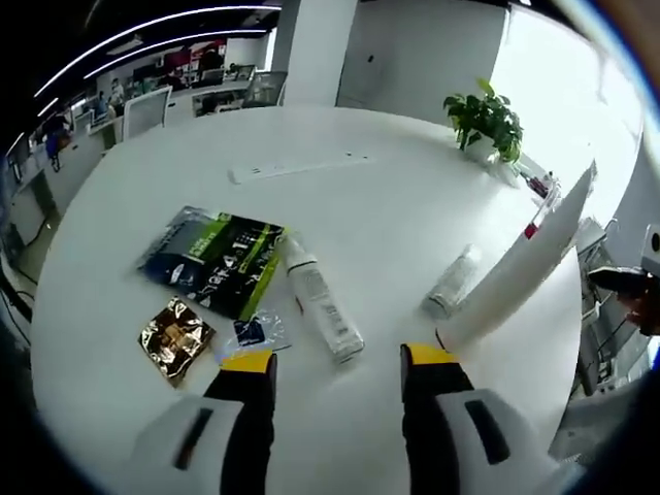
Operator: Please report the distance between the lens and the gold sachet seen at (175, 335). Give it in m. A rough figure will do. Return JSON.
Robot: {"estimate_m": 0.14}
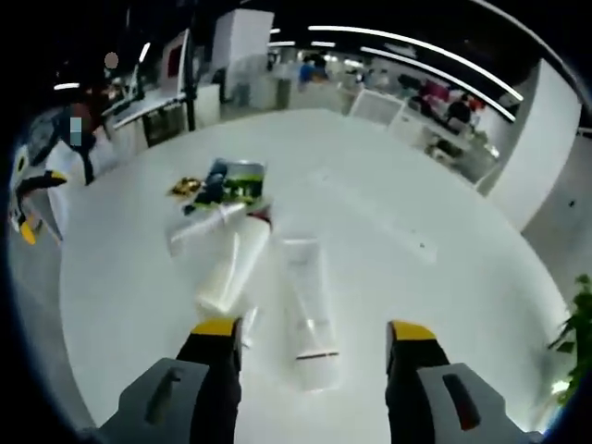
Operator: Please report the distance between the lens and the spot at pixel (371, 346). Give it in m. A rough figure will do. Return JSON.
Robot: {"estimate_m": 0.19}
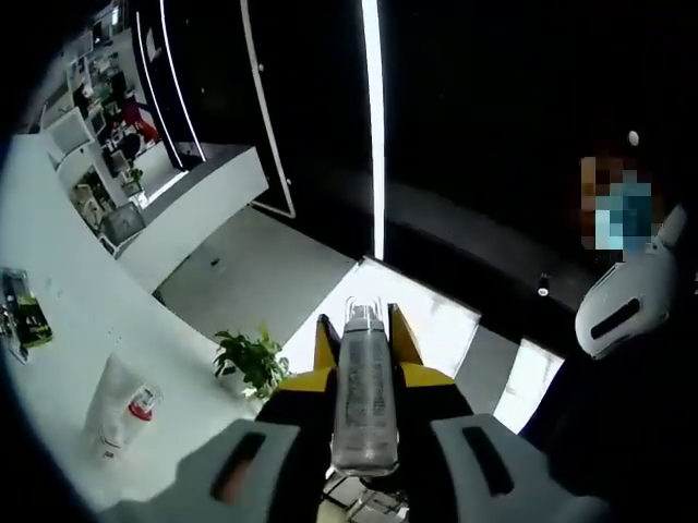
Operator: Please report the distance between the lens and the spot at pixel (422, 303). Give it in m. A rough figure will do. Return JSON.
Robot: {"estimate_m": 2.72}
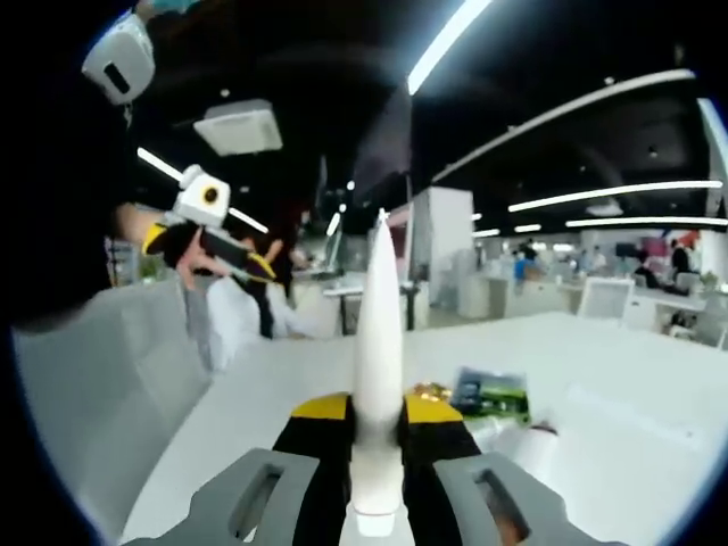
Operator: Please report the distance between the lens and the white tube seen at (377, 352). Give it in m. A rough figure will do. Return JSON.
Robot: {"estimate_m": 0.10}
